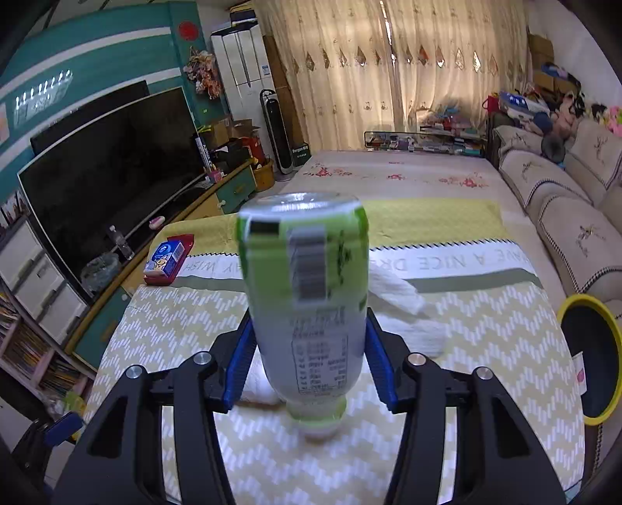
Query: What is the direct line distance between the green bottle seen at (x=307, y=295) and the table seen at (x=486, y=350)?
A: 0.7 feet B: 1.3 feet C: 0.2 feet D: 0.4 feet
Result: A
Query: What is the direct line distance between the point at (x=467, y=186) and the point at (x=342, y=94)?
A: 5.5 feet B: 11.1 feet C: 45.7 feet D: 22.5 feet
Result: A
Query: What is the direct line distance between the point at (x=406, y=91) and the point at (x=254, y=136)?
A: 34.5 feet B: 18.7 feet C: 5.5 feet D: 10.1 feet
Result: C
